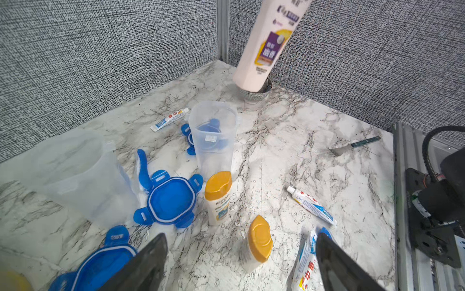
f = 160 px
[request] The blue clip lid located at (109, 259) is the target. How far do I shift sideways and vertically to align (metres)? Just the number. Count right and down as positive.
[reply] -0.188, +0.153
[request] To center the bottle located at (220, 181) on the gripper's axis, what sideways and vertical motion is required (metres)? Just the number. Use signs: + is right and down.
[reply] -0.022, +0.040
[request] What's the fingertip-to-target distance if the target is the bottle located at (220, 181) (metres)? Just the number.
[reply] 0.114
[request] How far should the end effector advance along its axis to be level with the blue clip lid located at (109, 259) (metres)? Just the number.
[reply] 0.080
